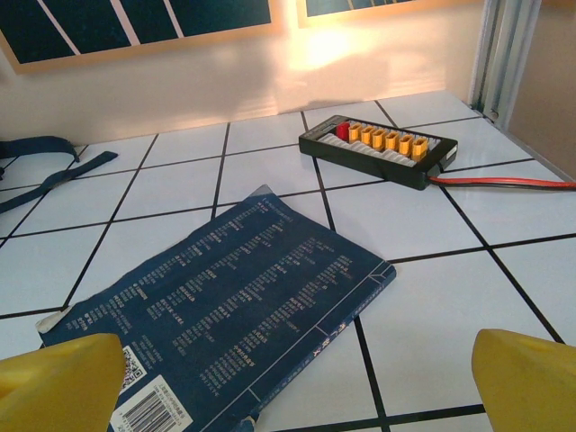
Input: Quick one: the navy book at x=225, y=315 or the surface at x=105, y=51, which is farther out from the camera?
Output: surface at x=105, y=51
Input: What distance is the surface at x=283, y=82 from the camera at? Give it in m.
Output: 0.453
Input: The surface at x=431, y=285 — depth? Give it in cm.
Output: 22.3
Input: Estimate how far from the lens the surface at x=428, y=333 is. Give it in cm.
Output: 19.7
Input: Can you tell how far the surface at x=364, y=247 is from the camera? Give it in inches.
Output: 10.1
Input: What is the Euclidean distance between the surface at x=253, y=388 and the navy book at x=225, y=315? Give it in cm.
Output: 4.8
